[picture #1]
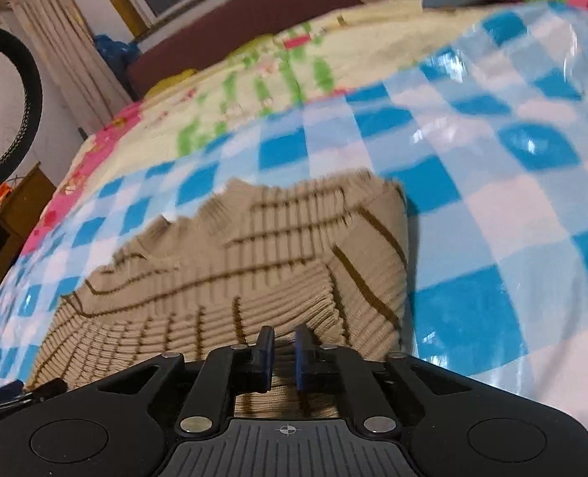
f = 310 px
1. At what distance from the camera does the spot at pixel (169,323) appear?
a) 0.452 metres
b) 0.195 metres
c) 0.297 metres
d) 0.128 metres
b
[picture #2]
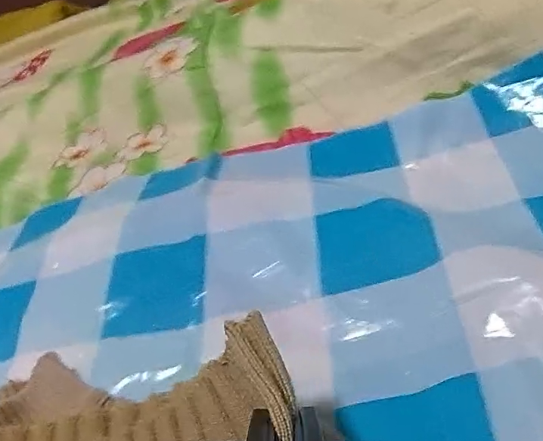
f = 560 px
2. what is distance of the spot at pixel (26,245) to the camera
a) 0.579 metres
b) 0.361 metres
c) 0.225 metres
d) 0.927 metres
b
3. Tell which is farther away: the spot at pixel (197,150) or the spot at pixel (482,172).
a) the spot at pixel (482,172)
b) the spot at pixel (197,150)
b
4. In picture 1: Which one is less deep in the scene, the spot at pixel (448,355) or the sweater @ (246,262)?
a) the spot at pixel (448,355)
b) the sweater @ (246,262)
a
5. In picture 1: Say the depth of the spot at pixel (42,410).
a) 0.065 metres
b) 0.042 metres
b
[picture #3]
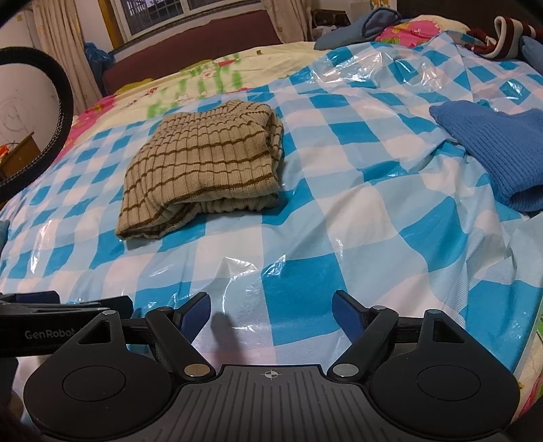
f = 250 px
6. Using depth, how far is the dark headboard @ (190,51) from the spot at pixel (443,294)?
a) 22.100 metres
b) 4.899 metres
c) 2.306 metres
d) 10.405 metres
c
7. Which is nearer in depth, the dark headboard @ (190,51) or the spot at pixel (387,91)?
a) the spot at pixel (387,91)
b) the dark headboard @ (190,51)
a
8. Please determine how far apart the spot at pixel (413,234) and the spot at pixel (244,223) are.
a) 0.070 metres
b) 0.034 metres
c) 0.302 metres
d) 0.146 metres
d
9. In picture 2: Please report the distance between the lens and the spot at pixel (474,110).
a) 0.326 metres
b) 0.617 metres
a
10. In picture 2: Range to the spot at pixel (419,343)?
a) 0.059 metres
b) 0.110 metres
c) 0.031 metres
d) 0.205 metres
d
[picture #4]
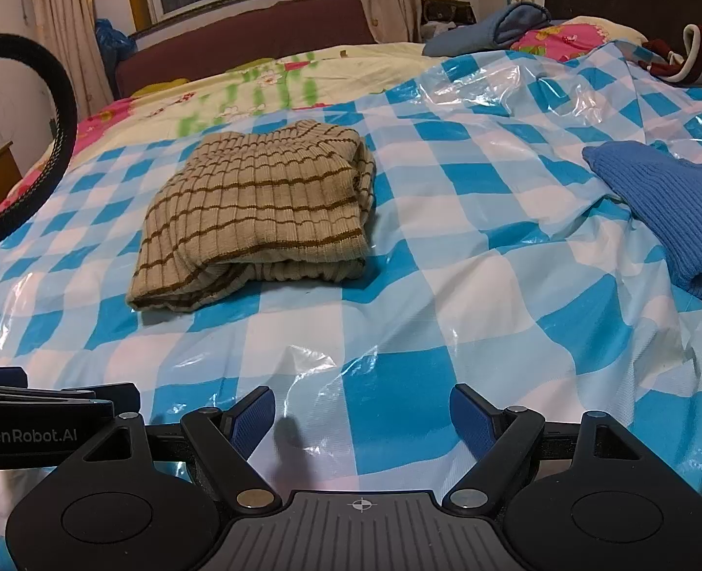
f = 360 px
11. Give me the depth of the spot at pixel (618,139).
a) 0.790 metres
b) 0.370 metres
b
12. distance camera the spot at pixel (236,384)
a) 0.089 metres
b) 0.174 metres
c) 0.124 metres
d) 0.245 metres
b
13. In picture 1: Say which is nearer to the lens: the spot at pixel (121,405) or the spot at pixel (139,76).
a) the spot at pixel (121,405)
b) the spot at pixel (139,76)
a
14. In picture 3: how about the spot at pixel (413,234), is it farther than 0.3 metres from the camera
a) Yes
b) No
b
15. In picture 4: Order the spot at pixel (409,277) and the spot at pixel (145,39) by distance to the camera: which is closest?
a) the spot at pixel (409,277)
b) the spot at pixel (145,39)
a
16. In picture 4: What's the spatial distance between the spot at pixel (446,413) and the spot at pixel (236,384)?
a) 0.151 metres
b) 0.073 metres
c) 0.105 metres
c
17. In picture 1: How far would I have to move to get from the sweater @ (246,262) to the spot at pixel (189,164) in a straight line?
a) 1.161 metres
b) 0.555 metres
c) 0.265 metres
c
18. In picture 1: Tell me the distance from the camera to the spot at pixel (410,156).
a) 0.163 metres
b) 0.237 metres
b
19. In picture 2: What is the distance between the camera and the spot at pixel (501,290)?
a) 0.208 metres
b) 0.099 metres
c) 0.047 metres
a
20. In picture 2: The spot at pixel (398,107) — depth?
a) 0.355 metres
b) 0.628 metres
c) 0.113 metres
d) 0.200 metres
a
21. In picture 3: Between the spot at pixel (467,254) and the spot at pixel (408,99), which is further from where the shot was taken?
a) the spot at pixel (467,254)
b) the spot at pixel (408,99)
b
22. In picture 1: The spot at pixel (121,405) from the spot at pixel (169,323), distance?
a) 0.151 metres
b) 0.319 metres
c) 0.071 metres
a
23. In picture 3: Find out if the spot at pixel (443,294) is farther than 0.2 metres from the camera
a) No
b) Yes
a
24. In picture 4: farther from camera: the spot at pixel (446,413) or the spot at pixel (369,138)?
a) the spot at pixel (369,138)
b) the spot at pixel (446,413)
a
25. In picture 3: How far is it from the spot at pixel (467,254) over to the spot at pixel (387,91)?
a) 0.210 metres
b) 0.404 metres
b
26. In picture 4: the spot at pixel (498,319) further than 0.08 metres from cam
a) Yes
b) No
a
